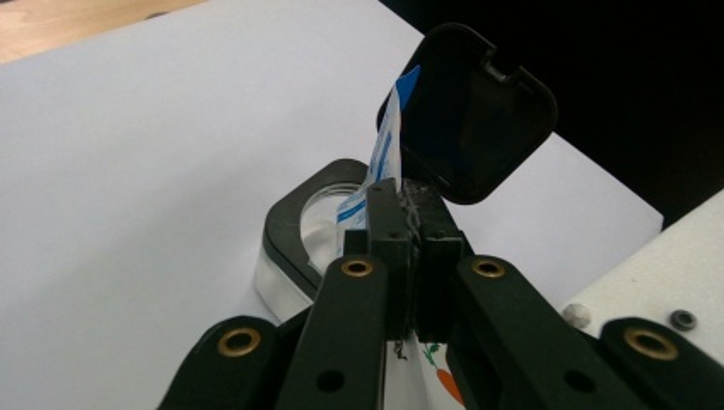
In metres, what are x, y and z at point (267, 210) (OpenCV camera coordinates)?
(-0.068, 0.004, 0.266)

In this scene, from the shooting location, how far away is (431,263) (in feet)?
0.280

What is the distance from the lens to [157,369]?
19.7cm

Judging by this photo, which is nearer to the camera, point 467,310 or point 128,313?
point 467,310

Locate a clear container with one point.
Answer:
(286, 222)

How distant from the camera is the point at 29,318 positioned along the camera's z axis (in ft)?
0.628

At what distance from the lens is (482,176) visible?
0.615ft

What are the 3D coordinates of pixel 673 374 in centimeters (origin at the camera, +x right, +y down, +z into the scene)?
(4.5, 2.5, 5.4)

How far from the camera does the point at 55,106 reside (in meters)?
0.256

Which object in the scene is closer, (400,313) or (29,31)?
(400,313)

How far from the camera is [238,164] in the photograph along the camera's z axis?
278 millimetres

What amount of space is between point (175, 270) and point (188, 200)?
5.0 centimetres

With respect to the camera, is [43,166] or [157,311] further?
[43,166]

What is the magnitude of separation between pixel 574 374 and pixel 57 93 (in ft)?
1.121

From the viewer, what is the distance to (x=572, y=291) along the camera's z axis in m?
0.316

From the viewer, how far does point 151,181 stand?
0.820 ft

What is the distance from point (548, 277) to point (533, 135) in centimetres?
19.3

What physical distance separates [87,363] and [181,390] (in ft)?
0.621
